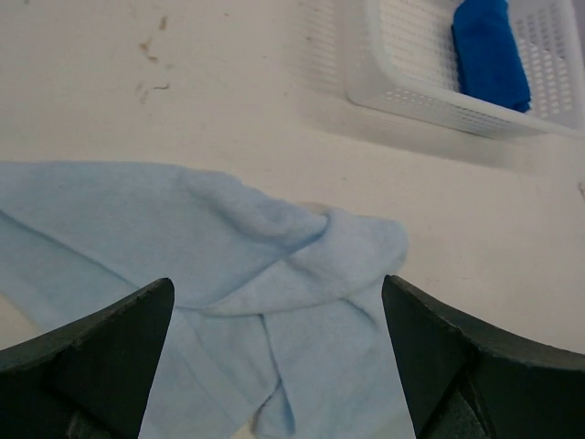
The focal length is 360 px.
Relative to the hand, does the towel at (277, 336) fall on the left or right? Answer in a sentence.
Measured against the claw, the towel at (277, 336) lies left.
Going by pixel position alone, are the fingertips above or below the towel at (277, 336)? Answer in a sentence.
The fingertips appear above the towel at (277, 336) in the photo.
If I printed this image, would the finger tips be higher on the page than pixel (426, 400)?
Yes.
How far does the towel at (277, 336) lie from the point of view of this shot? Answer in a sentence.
The distance between the camera and the towel at (277, 336) comes out to 334mm.
